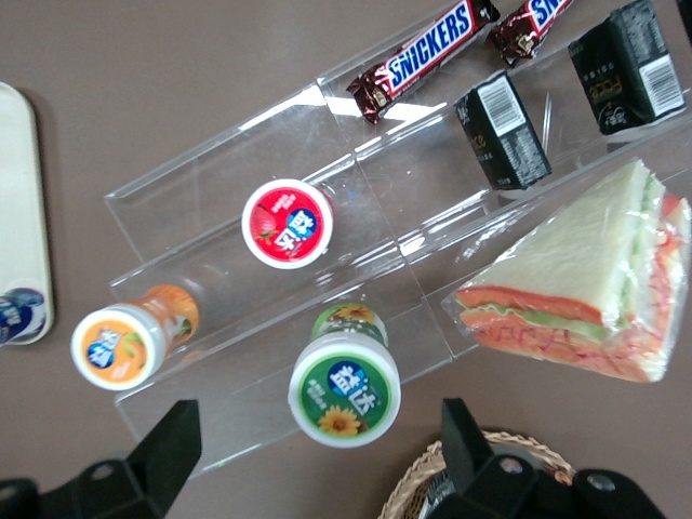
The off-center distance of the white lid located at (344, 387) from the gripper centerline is 6 mm to the right.
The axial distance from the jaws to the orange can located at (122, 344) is 109 mm.
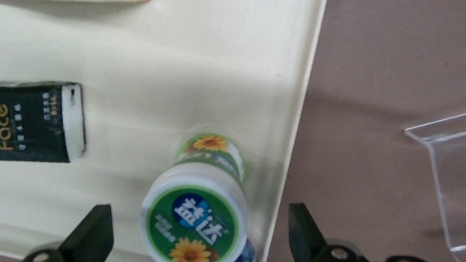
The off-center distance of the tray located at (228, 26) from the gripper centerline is 13 mm to the right.
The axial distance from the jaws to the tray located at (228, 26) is 76 mm.
